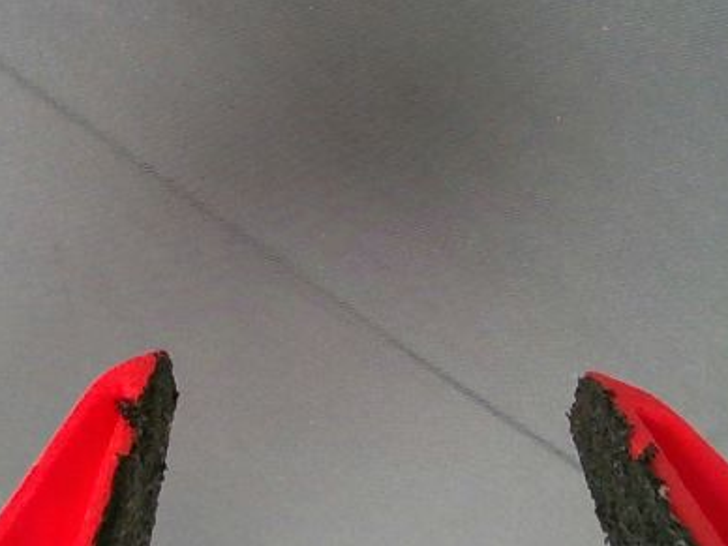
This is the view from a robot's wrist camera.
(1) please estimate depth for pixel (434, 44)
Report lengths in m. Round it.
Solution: Maybe 0.18 m.
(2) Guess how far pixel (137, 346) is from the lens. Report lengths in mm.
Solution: Its depth is about 217 mm.
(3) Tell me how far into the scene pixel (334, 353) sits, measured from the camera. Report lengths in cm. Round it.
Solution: 23 cm from the camera.
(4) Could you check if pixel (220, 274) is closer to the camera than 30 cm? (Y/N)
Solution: Y.
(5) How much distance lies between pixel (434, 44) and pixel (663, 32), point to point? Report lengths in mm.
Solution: Approximately 60 mm.
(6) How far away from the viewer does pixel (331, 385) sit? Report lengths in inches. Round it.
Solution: I'd estimate 9 in.
